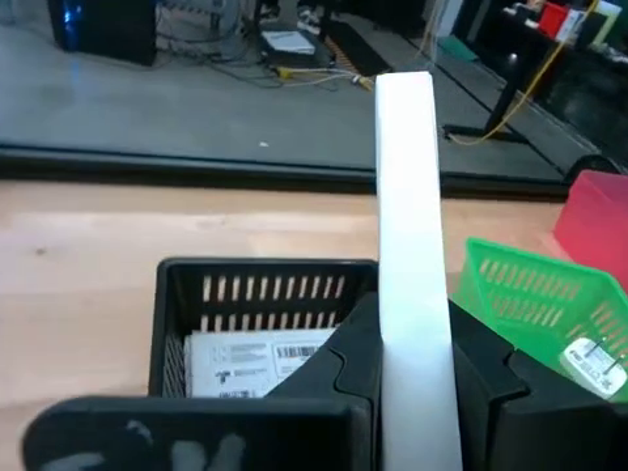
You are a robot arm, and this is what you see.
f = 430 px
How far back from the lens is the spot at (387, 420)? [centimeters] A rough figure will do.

I'd estimate 7 cm.

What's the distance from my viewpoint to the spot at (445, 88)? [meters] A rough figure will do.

I'd say 3.38 m.

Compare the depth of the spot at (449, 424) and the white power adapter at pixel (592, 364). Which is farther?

The white power adapter at pixel (592, 364) sits farther back.

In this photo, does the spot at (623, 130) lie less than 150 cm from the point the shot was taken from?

nope

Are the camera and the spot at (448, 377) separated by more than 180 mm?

nope

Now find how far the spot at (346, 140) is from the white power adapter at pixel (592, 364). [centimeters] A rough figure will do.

About 213 cm, straight-line.

